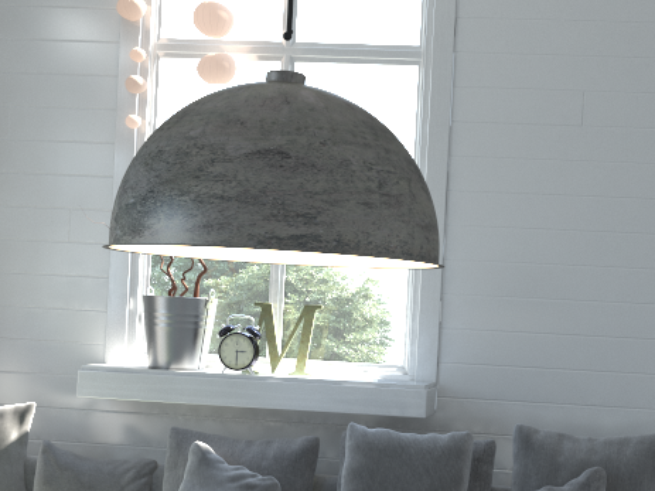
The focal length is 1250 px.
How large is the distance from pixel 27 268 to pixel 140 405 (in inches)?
31.5

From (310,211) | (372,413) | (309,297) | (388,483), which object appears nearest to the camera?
(310,211)

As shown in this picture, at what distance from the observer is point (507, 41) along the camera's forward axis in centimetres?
539

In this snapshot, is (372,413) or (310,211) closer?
(310,211)

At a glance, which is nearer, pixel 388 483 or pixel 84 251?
pixel 388 483

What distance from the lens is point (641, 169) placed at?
5227 mm

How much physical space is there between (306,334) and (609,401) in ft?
4.34

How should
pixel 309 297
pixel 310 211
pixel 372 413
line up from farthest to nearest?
pixel 309 297
pixel 372 413
pixel 310 211

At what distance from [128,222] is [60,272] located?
12.3 ft

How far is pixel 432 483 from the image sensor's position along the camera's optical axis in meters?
4.70

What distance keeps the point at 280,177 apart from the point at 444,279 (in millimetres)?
3426

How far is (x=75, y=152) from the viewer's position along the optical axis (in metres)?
5.77

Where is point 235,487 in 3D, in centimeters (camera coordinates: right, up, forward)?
(-35, -93, 484)

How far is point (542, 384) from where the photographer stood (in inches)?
207

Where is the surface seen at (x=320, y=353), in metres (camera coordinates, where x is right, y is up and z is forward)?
(-0.03, -0.47, 5.55)

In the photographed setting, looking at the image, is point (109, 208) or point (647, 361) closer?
point (647, 361)

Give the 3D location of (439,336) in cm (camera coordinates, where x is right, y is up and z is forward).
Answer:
(48, -39, 537)

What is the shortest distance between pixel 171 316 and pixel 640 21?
233 centimetres

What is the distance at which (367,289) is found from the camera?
552 cm

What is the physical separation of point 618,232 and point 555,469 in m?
1.10

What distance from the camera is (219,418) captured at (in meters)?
5.56

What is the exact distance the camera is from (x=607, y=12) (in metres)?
5.30

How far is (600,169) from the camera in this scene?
526 cm
